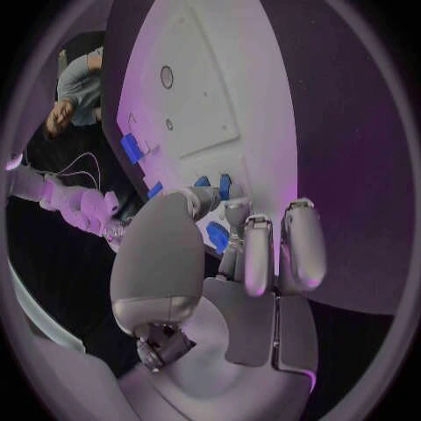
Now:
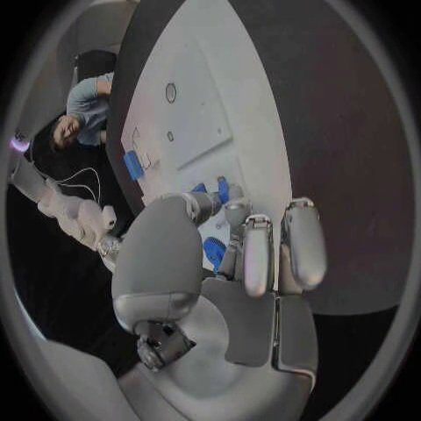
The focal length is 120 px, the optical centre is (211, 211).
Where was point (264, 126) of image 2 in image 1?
[276, 129]
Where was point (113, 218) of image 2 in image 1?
[116, 204]
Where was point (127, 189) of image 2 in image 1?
[128, 169]
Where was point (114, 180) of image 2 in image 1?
[114, 159]
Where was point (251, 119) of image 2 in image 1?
[261, 118]
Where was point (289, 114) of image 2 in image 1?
[306, 120]
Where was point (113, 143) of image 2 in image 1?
[109, 125]
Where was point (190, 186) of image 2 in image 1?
[193, 177]
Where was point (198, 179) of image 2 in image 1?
[201, 171]
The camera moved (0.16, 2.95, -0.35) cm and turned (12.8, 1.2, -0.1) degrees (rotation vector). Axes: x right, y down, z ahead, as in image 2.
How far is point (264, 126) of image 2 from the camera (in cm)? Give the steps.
Match in image 1: (276, 129)
Lens distortion: too large to triangulate
Estimated depth ≈ 9.6 cm
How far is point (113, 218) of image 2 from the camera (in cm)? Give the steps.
Match in image 1: (116, 204)
Lens distortion: too large to triangulate
Estimated depth ≈ 26.6 cm
